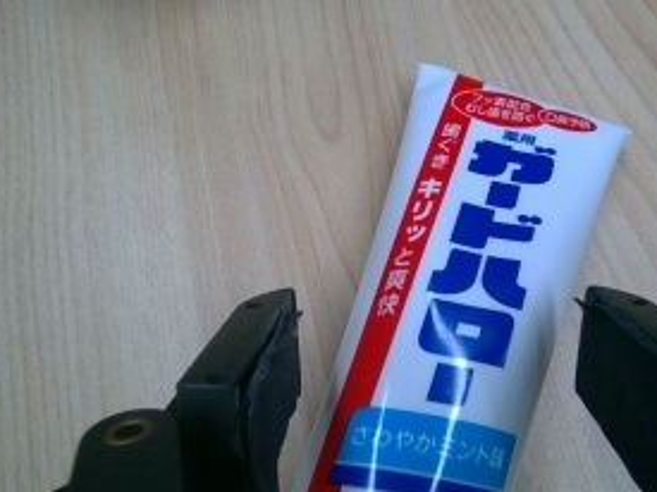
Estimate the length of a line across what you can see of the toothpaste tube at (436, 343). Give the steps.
True span ≈ 4.1 cm
Edge pixels: (352, 318), (544, 376)
Span in pixels = √((544 − 352)² + (376 − 318)²) = 201 px
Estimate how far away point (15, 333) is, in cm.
12.7
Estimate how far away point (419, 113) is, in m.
0.134
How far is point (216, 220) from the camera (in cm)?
13.9
